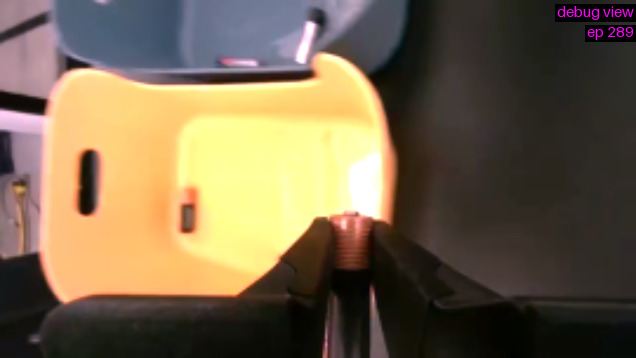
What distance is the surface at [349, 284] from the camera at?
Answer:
Estimated at 0.096m.
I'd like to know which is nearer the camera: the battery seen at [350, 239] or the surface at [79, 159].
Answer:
Looks like the battery seen at [350, 239].
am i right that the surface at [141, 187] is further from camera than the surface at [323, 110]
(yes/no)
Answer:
yes
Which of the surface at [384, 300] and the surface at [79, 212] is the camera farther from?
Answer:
That would be the surface at [79, 212].
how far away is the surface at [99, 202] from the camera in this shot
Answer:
Depth: 0.299m.
